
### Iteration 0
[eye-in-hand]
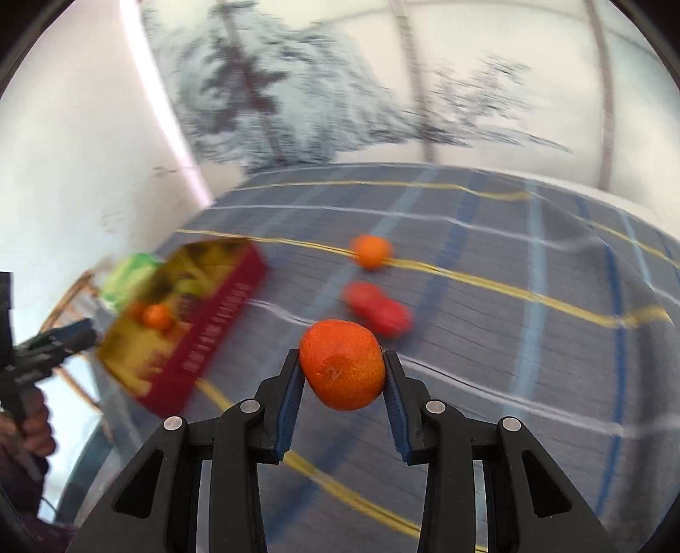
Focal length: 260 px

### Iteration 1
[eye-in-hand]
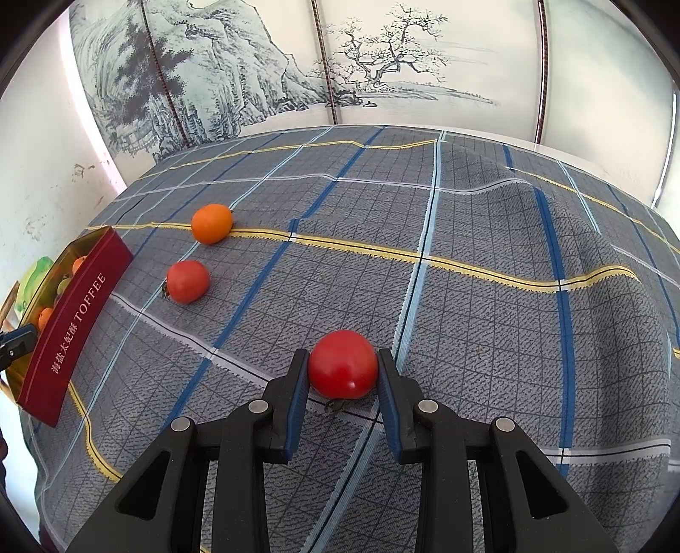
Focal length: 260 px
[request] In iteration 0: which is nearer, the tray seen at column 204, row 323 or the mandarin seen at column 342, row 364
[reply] The mandarin is closer to the camera.
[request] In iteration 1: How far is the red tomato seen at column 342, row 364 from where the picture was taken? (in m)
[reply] The depth is 0.103 meters.
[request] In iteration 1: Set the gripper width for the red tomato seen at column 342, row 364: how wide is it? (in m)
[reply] Somewhere near 0.030 meters.
